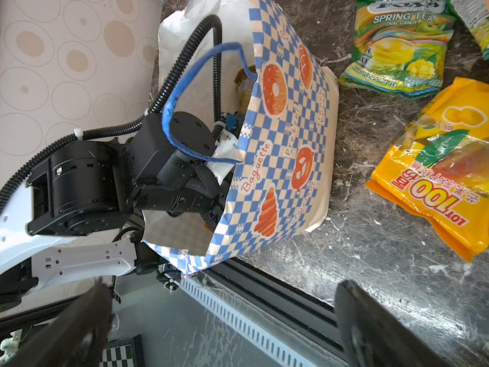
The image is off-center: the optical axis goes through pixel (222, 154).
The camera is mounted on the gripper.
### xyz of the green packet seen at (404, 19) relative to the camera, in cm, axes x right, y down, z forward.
(24.7, -17.6, 33.4)

